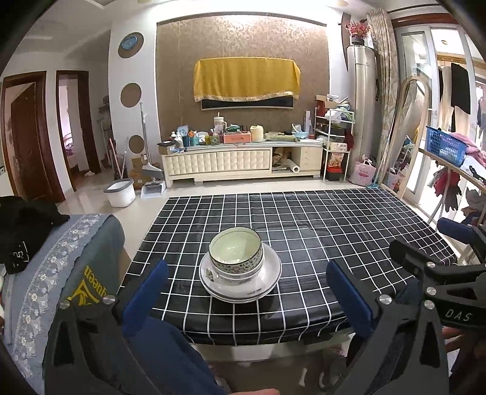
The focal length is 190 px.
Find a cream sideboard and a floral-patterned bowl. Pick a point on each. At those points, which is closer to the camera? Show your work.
Cream sideboard: at (223, 161), depth ~ 181.9 cm
Floral-patterned bowl: at (235, 250), depth ~ 36.7 cm
Comparison: 36.7 < 181.9
Closer: floral-patterned bowl
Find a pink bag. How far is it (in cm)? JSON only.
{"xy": [363, 173], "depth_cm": 176.8}
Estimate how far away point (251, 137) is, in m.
1.758
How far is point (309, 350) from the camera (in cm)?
48.2
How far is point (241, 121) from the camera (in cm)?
194.0
